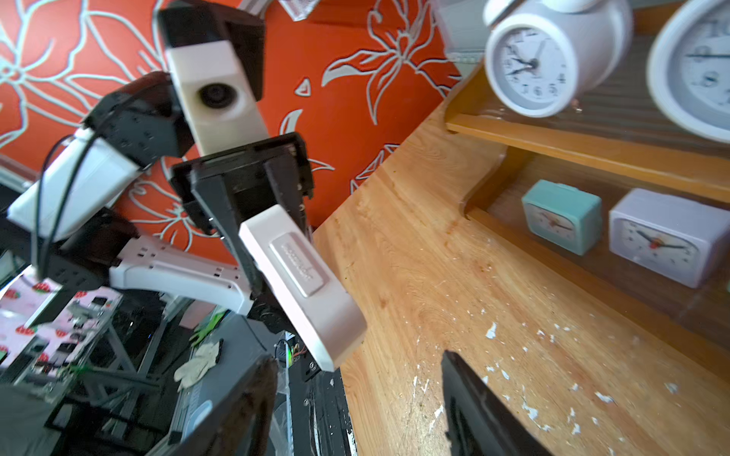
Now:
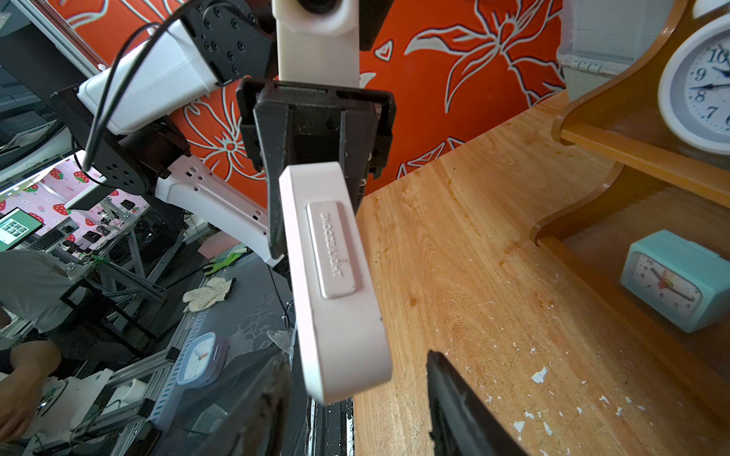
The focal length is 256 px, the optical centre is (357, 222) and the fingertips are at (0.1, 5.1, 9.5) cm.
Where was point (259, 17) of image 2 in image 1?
[157, 107]
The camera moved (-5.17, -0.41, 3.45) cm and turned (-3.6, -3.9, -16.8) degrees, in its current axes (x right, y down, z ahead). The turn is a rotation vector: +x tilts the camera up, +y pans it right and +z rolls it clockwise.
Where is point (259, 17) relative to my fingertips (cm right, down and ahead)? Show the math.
Match in image 1: (157, 107)
Lens distortion: small
Without the rotation = (157, 107) rotated by (3.6, 3.9, 16.8) degrees = (220, 42)
Disparity in x = 220 - 259 = -39 px
Pixels from centre = 220 - 357 = -137 px
Depth = (focal length · move right - pixels from centre · move ahead) / disparity = (256 · (-5.17) - (-137) · 3.45) / (-39) = (-1323.52 - (-472.65)) / (-39) = -850.87 / (-39) = 21.8 cm
Right of the camera ≈ -8.3 cm
Down from the camera ≈ -16.3 cm
From the fingertips = (right, down, depth) - fingertips = (-8.3, -16.3, 21.8) - (0.1, 5.1, 9.5) = (-8.4, -21.4, 12.3) cm
Would closing now pinch that exact spot? no
